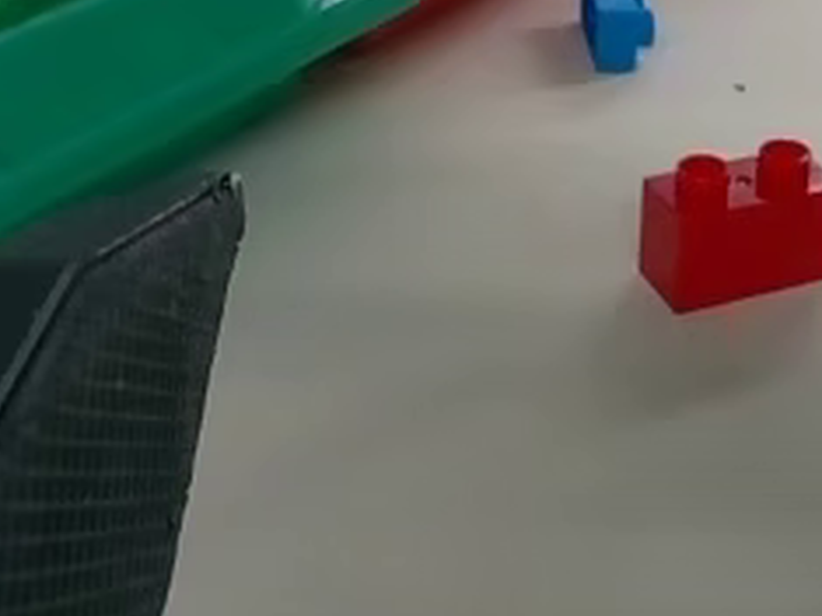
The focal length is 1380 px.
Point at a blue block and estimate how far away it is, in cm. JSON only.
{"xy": [610, 15], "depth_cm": 31.9}
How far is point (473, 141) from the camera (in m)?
0.295
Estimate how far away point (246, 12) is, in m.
0.256
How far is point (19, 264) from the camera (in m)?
0.076
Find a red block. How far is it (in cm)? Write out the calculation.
Position in the image: (736, 229)
Opposite edges: (729, 164), (754, 294)
Span in the image = sqrt((754 - 729)^2 + (294 - 164)^2) = 132 px
True span ≈ 2.3 cm
Distance from the camera = focal length * true span / span in the image = 1380 * 2.3 / 132 = 24.0 cm
